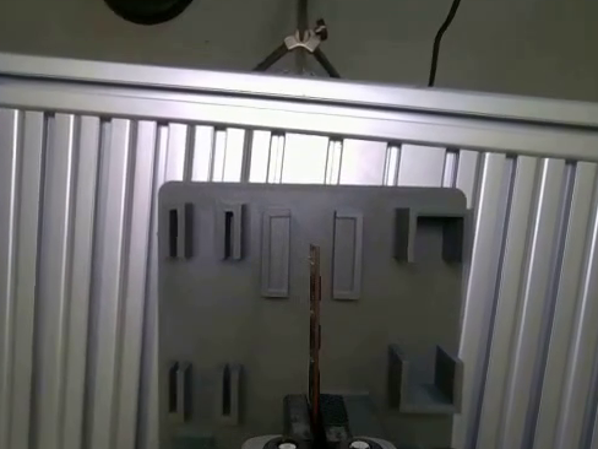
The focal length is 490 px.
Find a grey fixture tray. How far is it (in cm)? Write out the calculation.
Location: (234, 241)
Edge pixels: (159, 318), (458, 318)
Apparent span = 458 - 159 = 299 px
True span ≈ 20.3 cm
Depth = focal length · true span / apparent span = 490 · 20.3 / 299 = 33.3 cm
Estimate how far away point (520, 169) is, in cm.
32.3
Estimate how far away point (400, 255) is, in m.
0.308
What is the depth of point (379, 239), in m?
0.321
